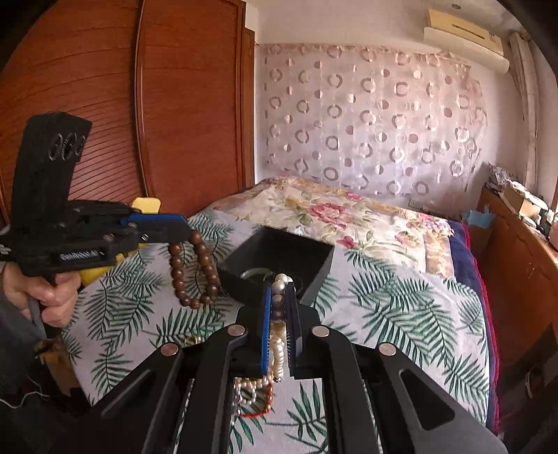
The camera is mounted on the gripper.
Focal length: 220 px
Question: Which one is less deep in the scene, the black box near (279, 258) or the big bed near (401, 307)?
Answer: Looking at the black box near (279, 258) and the big bed near (401, 307), what sits nearer the lens is the big bed.

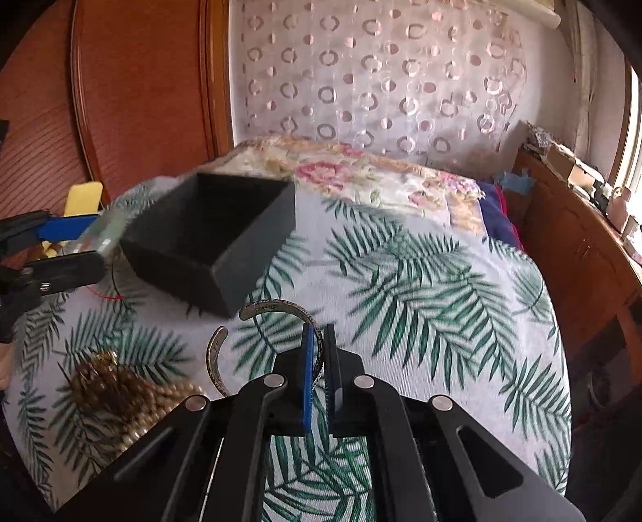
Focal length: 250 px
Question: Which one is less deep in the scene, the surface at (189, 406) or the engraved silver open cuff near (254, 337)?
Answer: Looking at the surface at (189, 406) and the engraved silver open cuff near (254, 337), what sits nearer the lens is the surface at (189, 406).

